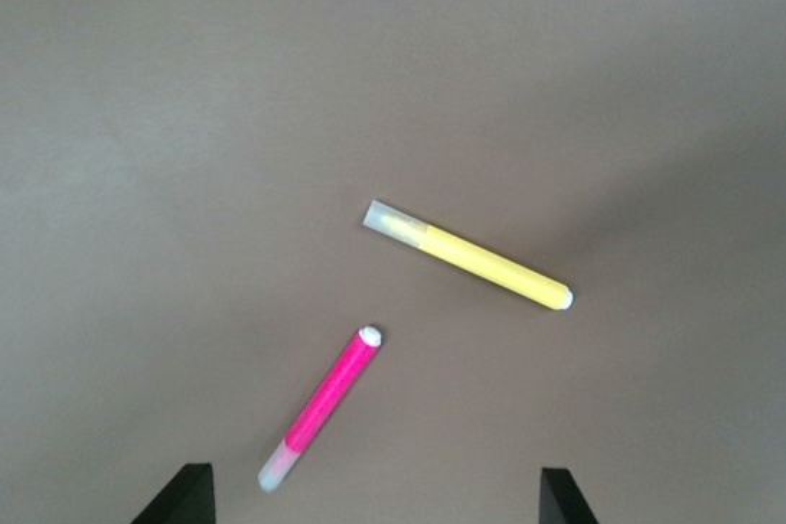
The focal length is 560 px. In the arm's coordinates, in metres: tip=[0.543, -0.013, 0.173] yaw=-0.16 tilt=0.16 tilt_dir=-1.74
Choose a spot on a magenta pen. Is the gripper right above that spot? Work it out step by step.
Magenta pen: at (359, 354)
Spot straight below the gripper: (397, 292)
Offset right in the image ≈ -0.024 m
Offset up in the image ≈ -0.037 m
Image right, in the arm's axes = (cos(yaw), sin(yaw)) = (cos(-0.16), sin(-0.16)) = (0.987, -0.159)
Image up, in the arm's axes = (-sin(yaw), cos(yaw)) = (0.159, 0.987)
Move = offset right × image right + offset up × image up = -0.024 × (0.987, -0.159) + (-0.037) × (0.159, 0.987) = (-0.030, -0.033) m
Goal = tip + move = (0.543, -0.013) + (-0.030, -0.033) = (0.513, -0.046) m
Distance to move = √((-0.030)² + (-0.033)²) = 0.045 m
Lined up (within 0.02 m)? 0.045 ≥ 0.02, so no
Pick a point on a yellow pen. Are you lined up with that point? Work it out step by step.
Yellow pen: at (381, 218)
Spot straight below the gripper: (397, 292)
Offset right in the image ≈ -0.008 m
Offset up in the image ≈ 0.047 m
Image right, in the arm's axes = (cos(yaw), sin(yaw)) = (cos(-0.16), sin(-0.16)) = (0.987, -0.159)
Image up, in the arm's axes = (-sin(yaw), cos(yaw)) = (0.159, 0.987)
Move = offset right × image right + offset up × image up = -0.008 × (0.987, -0.159) + 0.047 × (0.159, 0.987) = (0.000, 0.048) m
Goal = tip + move = (0.543, -0.013) + (0.000, 0.048) = (0.543, 0.035) m
Distance to move = √(0.000² + 0.048²) = 0.048 m
Lined up (within 0.02 m)? 0.048 ≥ 0.02, so no
